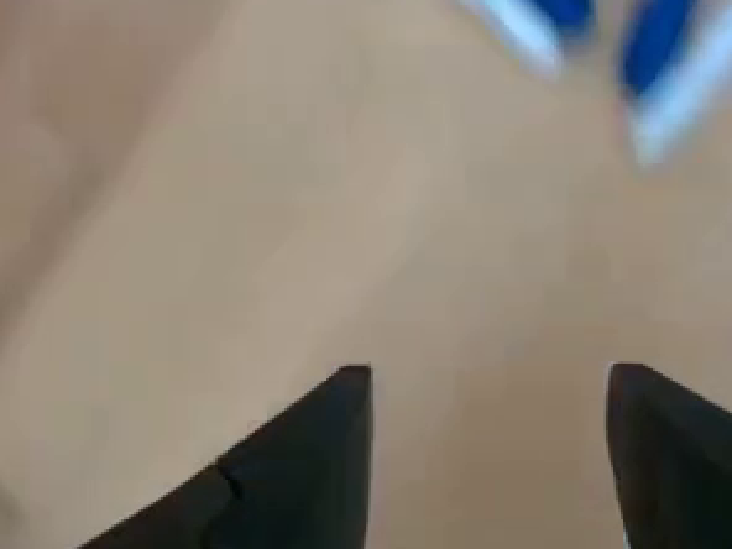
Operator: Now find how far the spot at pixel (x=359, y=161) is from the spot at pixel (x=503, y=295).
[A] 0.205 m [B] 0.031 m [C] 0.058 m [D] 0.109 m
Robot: C
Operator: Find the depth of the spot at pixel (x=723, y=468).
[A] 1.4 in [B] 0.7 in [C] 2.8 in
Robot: C
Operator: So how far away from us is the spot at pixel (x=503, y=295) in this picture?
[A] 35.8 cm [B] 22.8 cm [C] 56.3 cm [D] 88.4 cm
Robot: B
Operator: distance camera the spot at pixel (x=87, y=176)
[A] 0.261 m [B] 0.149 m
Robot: A
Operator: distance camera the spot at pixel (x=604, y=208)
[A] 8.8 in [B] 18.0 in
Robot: A
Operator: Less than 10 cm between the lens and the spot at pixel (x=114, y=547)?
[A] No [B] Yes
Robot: B
